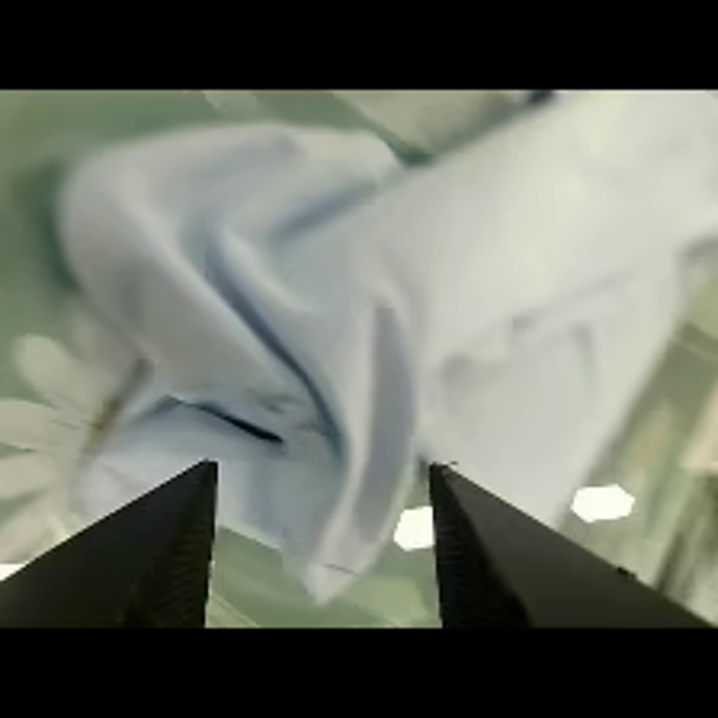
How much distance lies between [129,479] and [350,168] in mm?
140

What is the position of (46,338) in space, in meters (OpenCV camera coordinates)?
(-0.081, -0.009, 0.218)

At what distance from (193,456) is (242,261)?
71mm

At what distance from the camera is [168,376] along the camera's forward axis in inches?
10.04

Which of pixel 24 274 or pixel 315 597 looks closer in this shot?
pixel 24 274

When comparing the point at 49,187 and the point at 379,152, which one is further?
the point at 379,152

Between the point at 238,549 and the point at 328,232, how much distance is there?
0.132m

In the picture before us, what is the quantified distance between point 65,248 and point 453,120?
0.613 feet

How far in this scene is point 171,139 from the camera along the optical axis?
0.229 meters

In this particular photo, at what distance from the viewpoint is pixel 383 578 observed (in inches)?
16.01

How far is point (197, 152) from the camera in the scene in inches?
9.36

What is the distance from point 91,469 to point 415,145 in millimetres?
182

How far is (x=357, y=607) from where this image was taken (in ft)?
1.301

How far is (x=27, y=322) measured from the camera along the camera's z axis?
21.2cm

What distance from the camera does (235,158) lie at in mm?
250

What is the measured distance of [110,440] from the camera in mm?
245

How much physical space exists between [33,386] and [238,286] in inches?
3.00

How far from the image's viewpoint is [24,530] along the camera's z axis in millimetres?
231

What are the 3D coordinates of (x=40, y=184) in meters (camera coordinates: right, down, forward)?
(-0.078, -0.050, 0.203)

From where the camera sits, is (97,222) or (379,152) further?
(379,152)

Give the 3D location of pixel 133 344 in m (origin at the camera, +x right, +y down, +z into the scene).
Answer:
(-0.063, -0.008, 0.241)
